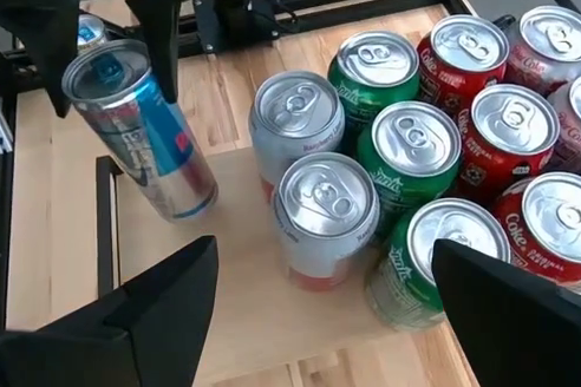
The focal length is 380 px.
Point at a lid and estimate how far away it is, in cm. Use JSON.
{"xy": [416, 133], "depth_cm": 23.2}
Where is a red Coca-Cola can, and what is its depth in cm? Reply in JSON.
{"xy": [555, 211], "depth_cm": 20.8}
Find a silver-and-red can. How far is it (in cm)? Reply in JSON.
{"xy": [553, 37], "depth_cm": 26.7}
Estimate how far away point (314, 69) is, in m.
0.61
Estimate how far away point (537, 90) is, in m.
0.27
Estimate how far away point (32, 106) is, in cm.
57.8
